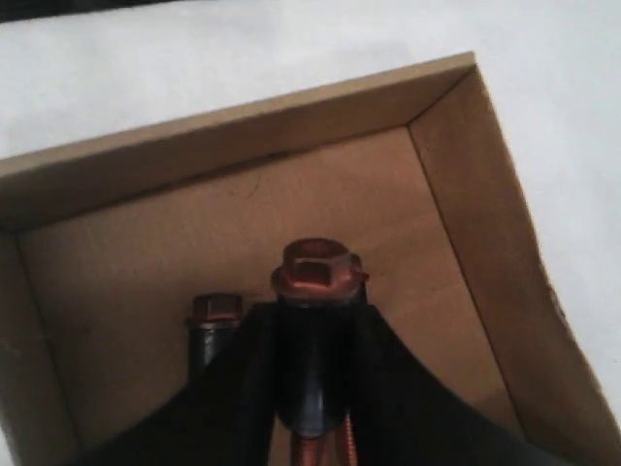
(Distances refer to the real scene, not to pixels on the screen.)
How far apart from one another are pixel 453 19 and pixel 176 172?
0.156 metres

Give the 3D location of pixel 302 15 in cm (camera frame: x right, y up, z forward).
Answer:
(-0.4, 8.6, 21.0)

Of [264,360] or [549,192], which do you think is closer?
[264,360]

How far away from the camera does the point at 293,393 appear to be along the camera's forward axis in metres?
0.104

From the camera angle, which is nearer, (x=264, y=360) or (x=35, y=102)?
(x=264, y=360)

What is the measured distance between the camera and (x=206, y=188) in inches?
7.09

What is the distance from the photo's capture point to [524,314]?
0.175 metres

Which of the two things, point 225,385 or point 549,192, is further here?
point 549,192

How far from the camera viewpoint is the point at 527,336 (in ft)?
0.584

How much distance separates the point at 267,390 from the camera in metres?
0.097

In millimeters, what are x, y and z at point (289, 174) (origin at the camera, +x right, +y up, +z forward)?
(-9, 15, 192)

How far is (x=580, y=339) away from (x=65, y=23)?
0.248 meters

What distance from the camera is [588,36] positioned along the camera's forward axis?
0.258 m

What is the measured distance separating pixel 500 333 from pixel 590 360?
55 millimetres

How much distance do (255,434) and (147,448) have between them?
0.079 ft

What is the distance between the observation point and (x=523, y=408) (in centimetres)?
19.2

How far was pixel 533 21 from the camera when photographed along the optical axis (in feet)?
0.817
